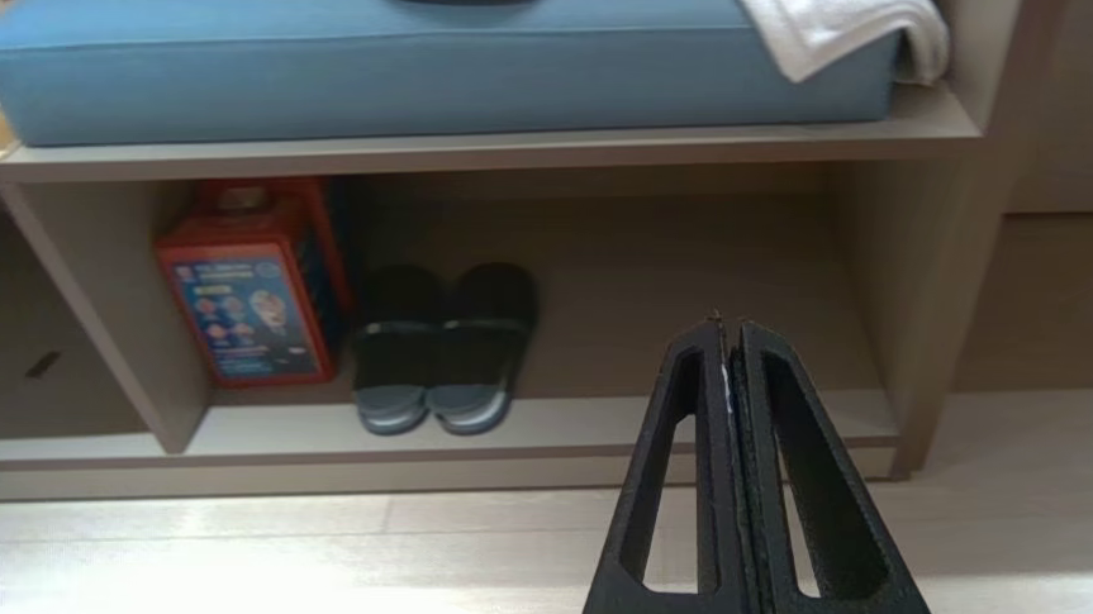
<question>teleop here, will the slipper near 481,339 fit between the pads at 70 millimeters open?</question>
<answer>no</answer>
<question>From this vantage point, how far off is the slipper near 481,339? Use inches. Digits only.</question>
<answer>38.2</answer>
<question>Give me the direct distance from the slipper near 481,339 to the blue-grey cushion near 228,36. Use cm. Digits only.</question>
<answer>42.8</answer>
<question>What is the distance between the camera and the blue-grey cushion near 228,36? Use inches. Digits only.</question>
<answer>24.3</answer>
